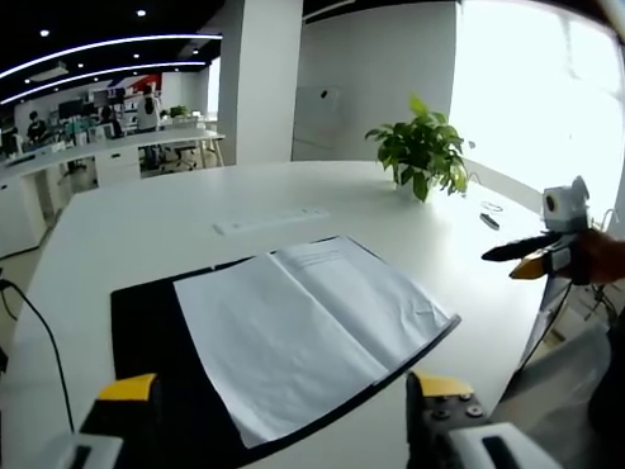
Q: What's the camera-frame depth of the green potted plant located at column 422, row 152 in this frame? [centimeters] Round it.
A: 84 cm
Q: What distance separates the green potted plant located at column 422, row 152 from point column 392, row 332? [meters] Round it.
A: 0.70 m
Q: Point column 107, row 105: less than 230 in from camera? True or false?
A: true
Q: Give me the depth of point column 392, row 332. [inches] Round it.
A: 13 in
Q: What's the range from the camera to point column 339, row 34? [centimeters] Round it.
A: 283 cm
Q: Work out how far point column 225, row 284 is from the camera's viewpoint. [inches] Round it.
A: 16 in
